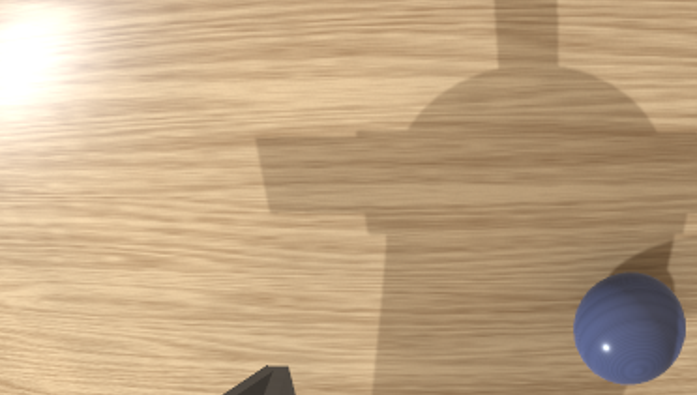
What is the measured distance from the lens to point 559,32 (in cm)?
16.3

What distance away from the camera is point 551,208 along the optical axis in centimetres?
19.4

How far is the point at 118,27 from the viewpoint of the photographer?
0.182 metres

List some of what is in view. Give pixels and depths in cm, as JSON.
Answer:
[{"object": "ball", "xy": [630, 328], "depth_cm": 17.9}]

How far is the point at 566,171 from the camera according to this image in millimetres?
186

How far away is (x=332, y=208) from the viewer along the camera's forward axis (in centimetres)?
20.6
